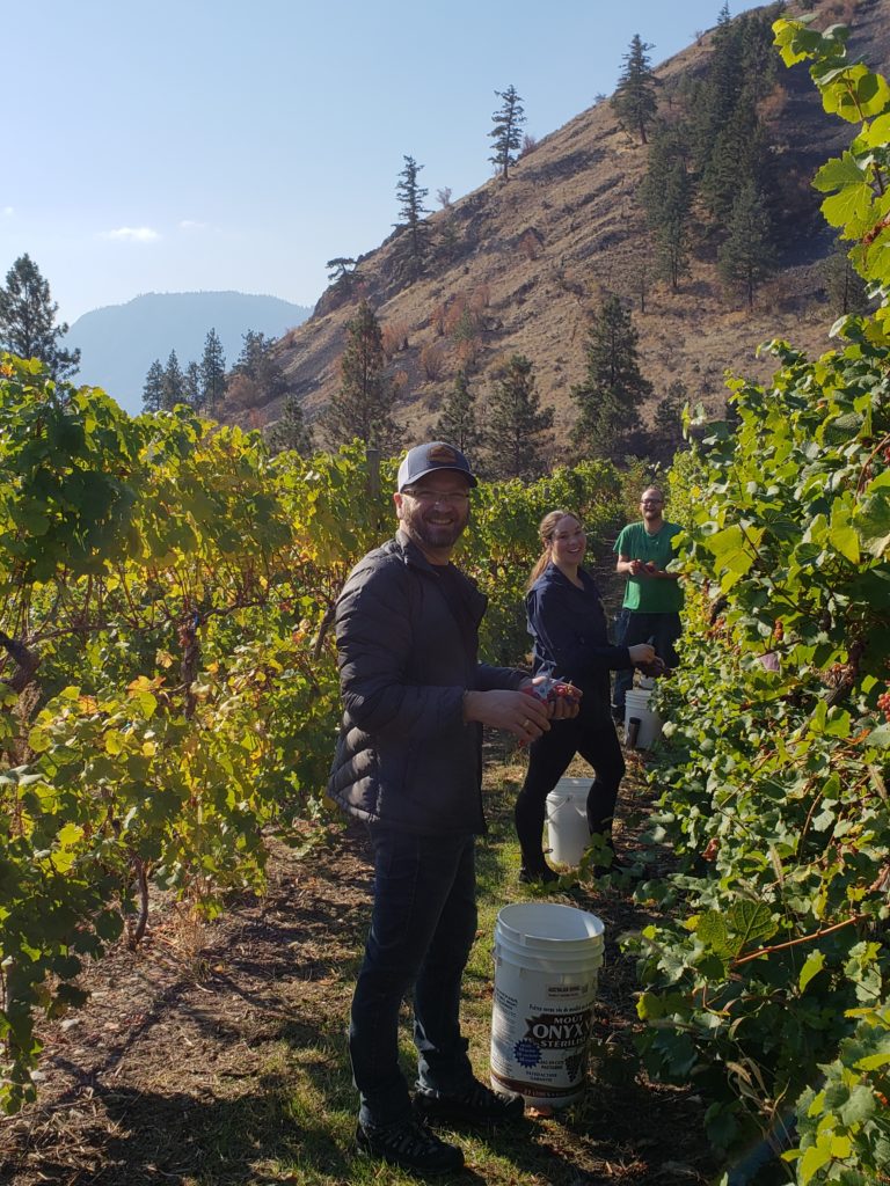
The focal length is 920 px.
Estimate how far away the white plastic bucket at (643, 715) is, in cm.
595.7
